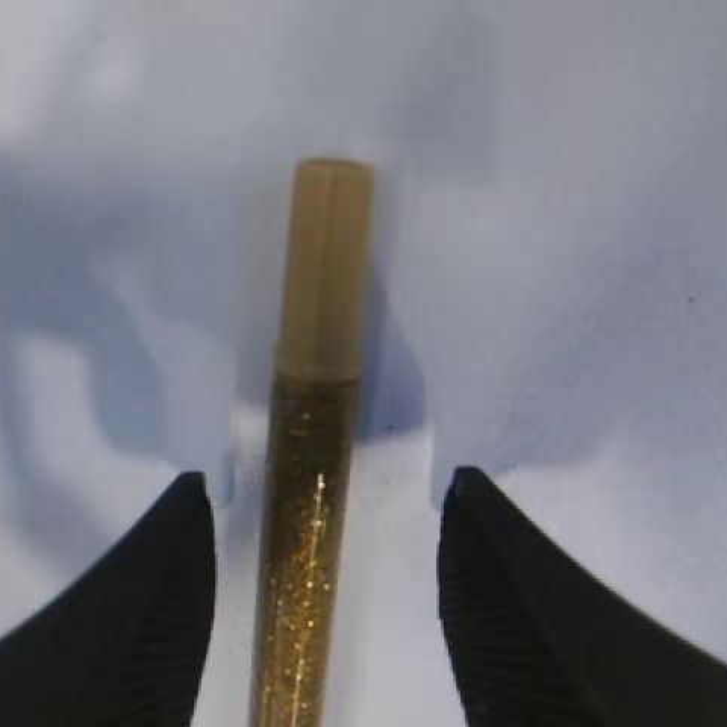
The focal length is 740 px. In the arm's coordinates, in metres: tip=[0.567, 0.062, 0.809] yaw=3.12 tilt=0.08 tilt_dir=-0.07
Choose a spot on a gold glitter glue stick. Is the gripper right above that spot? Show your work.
Gold glitter glue stick: at (303, 562)
Going straight down, the gripper lands at: (321, 491)
Offset right in the image ≈ -0.003 m
Offset up in the image ≈ -0.013 m
Image right, in the arm's axes = (cos(yaw), sin(yaw)) = (cos(3.12), sin(3.12)) = (-1.000, 0.022)
Image up, in the arm's axes = (-sin(yaw), cos(yaw)) = (-0.022, -1.000)
Move = offset right * image right + offset up * image up = -0.003 * (-1.000, 0.022) + (-0.013) * (-0.022, -1.000) = (0.003, 0.013) m
Goal = tip + move = (0.567, 0.062) + (0.003, 0.013) = (0.570, 0.075) m
Distance to move = sqrt(0.003^2 + 0.013^2) = 0.013 m
Lined up (within 0.02 m)? 0.013 < 0.02, so yes
